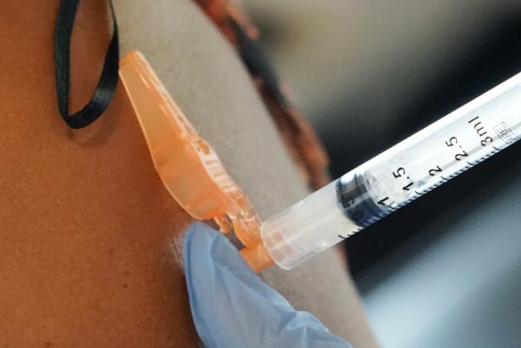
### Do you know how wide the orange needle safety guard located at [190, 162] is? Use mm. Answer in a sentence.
The orange needle safety guard located at [190, 162] is approximately 12mm in width.

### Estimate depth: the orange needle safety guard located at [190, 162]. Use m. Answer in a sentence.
The distance between the lens and the orange needle safety guard located at [190, 162] is 0.247m.

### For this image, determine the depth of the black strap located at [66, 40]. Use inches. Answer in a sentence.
From the viewpoint of this photo, the black strap located at [66, 40] is 9.8in away.

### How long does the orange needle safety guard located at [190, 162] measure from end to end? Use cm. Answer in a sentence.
The length of the orange needle safety guard located at [190, 162] is about 5.0cm.

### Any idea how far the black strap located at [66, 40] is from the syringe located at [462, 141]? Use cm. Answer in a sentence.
Measured in 3D, the distance from the black strap located at [66, 40] to the syringe located at [462, 141] is 8.1cm.

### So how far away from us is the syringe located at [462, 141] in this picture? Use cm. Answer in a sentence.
The estimated depth of the syringe located at [462, 141] from the camera is 25.4cm.

